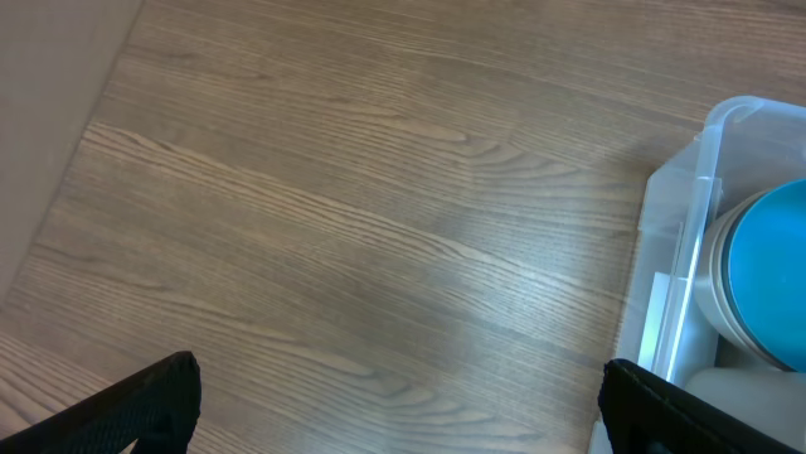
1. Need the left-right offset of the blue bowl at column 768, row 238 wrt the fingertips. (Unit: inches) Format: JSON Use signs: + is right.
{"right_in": 12.2}
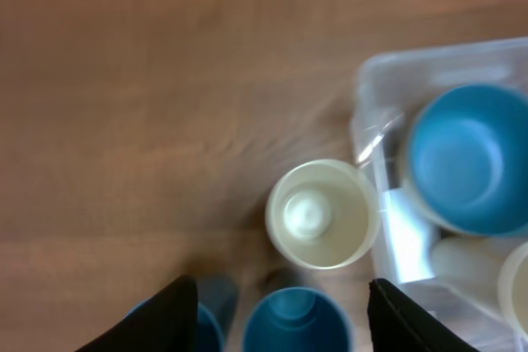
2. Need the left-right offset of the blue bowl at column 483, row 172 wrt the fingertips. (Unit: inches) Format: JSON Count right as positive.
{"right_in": 10.0}
